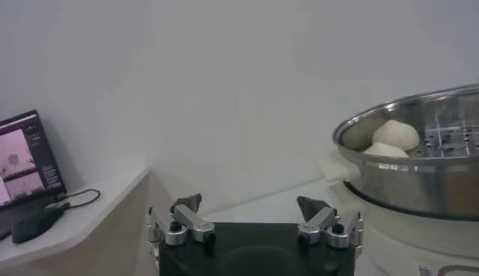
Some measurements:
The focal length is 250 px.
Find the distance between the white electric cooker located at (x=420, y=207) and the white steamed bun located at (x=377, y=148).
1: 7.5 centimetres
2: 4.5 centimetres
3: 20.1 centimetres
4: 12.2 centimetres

4

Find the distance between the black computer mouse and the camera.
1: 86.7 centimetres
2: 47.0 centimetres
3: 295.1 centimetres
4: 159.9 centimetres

2

